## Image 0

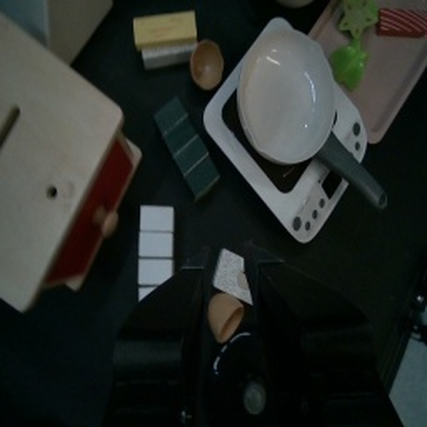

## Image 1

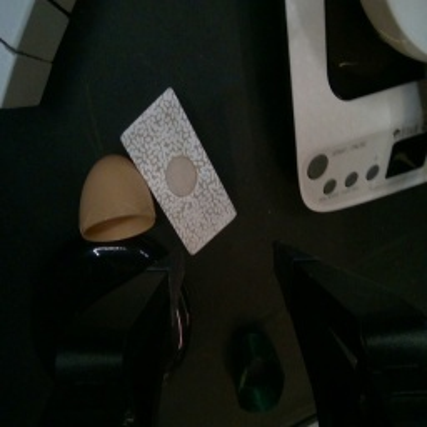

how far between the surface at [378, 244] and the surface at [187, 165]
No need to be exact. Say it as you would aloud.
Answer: Sixteen centimetres.
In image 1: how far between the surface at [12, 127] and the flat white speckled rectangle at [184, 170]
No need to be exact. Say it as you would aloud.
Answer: Ten centimetres.
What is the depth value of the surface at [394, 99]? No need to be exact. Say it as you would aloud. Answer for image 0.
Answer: Thirty-eight centimetres.
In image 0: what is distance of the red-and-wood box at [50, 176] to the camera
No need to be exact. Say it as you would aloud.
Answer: Twenty-one centimetres.
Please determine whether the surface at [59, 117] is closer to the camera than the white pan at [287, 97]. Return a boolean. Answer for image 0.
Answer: True
